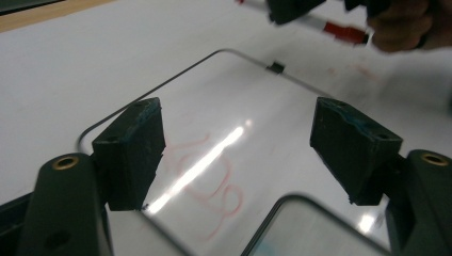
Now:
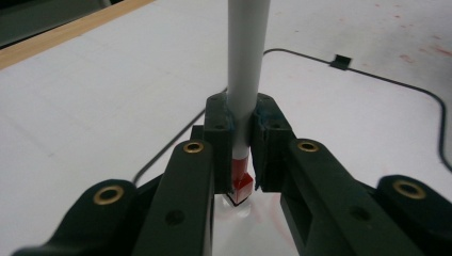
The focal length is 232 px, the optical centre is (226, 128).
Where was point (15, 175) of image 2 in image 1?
out of view
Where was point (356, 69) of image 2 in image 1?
[288, 74]
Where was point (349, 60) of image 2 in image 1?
[284, 66]
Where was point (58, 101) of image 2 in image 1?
[34, 68]
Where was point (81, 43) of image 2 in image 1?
[64, 22]
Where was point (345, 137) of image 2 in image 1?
[256, 122]
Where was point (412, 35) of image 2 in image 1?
[344, 54]
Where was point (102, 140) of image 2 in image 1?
[66, 102]
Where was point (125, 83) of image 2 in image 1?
[95, 61]
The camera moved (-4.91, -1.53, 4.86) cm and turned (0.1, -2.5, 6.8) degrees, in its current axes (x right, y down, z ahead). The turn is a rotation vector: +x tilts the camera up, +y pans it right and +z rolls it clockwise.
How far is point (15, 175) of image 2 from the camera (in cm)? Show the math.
Match in image 1: out of view, so can't triangulate
Depth ~ 15.6 cm
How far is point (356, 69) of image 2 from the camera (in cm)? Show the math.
Match in image 1: (288, 74)
Lens distortion: small
With the camera's turn undone = (288, 74) rotated by (-0.1, 2.5, -6.8) degrees = (292, 66)
Shift in x = 292 - 356 = -64 px
Pixels from centre = 292 - 226 = 66 px
Depth = (focal length * move right - pixels from centre * move ahead) / shift = (232 * (-4.91) - 66 * 4.86) / (-64) = (-1139.12 - 320.76) / (-64) = -1459.88 / (-64) = 22.8 cm
